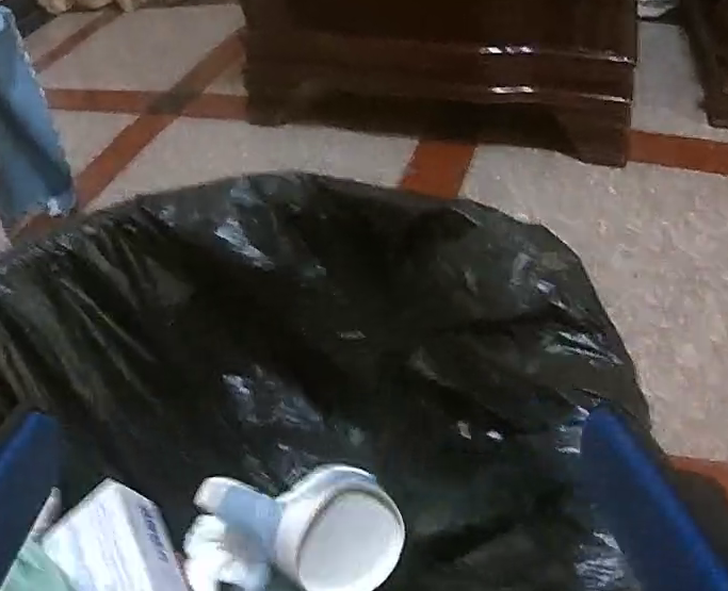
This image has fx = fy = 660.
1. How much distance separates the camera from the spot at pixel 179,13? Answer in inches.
Looks like 81.4 inches.
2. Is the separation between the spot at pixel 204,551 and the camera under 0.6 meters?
Yes
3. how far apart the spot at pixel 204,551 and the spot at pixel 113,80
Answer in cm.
Around 170.9 centimeters.
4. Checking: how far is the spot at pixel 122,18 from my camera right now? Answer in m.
Around 2.134 meters.
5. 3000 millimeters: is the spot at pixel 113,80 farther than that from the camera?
No
